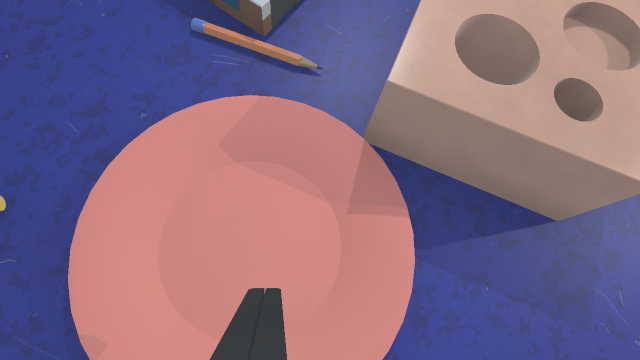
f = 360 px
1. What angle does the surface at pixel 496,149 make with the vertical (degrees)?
0°
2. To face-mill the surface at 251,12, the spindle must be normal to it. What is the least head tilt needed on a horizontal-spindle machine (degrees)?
0°
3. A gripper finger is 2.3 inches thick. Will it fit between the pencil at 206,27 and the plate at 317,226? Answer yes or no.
No
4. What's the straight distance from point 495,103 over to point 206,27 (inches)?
7.8 inches
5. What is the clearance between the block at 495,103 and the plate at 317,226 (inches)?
0.3 inches
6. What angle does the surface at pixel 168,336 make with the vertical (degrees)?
67°
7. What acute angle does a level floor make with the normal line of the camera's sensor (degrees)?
70°
